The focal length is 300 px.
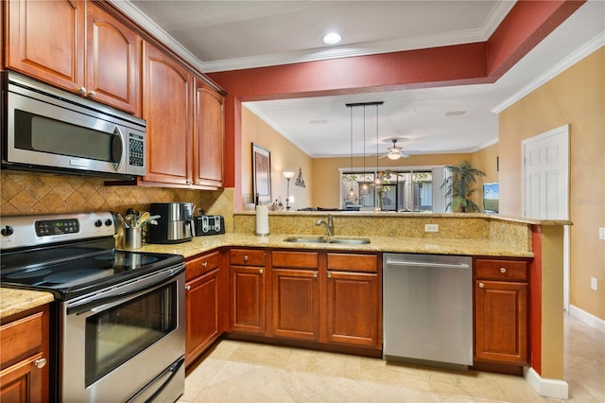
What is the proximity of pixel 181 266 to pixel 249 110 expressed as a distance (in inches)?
118

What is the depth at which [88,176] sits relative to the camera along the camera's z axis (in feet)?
5.68

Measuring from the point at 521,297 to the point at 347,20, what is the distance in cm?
237

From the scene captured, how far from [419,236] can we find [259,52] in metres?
2.27

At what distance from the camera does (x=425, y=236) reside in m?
2.70

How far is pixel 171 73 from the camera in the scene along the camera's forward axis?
90.9 inches

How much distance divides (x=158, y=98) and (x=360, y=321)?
2222mm

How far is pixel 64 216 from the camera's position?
1747 mm

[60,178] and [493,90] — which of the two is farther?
[493,90]

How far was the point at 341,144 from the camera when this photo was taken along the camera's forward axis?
24.7 feet

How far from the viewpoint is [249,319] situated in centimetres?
246

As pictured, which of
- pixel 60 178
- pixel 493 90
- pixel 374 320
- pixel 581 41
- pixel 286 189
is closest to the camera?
pixel 60 178

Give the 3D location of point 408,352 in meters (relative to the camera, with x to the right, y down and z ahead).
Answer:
(0.77, 1.09, 2.16)

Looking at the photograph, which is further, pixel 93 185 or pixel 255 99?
pixel 255 99

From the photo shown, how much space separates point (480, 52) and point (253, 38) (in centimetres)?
194

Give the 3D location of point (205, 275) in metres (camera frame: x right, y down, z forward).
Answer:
(-0.72, 0.55, 2.23)

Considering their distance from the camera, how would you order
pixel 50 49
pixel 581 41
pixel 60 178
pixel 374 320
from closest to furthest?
pixel 50 49
pixel 60 178
pixel 374 320
pixel 581 41

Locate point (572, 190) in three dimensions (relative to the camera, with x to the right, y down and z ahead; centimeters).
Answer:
(281, -11, 312)

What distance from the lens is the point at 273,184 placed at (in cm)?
530

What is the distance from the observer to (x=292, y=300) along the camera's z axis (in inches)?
93.8

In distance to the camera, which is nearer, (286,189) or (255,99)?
(255,99)

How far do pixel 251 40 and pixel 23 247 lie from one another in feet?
7.26

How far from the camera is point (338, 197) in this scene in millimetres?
9320
